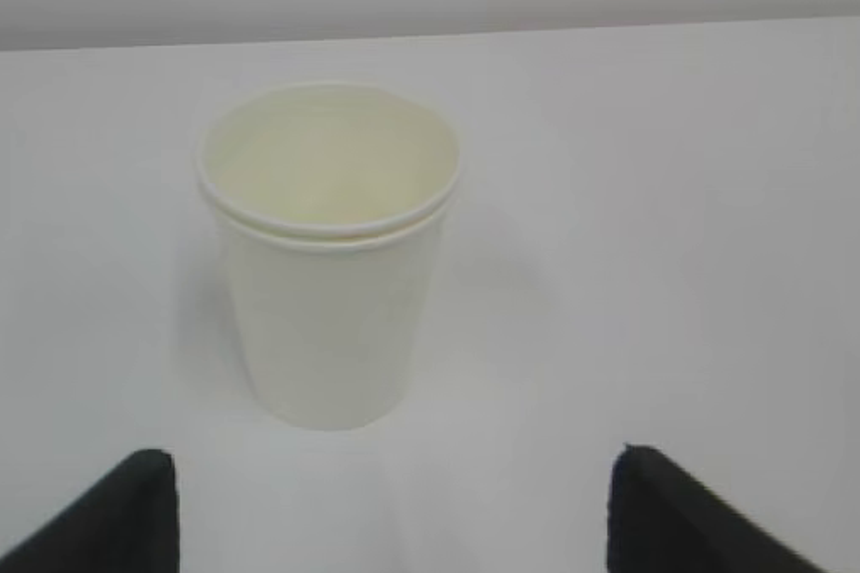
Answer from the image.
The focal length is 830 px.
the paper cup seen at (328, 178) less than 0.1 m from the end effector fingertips Nope
